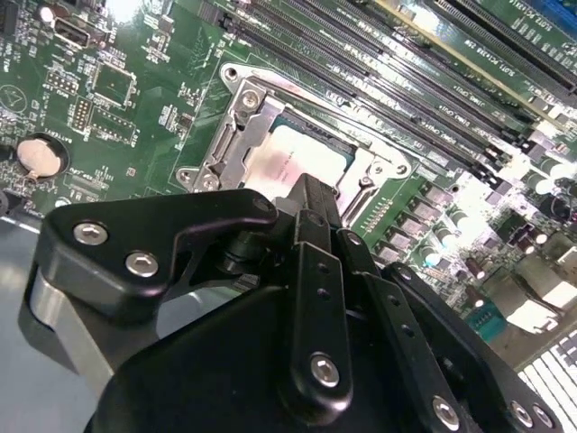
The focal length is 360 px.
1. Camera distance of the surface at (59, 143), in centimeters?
Approximately 17.5 centimetres.
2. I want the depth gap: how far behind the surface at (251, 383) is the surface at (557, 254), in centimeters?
Approximately 13.0 centimetres.
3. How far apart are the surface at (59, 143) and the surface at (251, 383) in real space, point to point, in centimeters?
Approximately 16.7 centimetres.
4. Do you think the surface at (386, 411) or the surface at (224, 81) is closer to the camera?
The surface at (386, 411).
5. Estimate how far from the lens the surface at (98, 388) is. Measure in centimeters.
Approximately 6.5 centimetres.
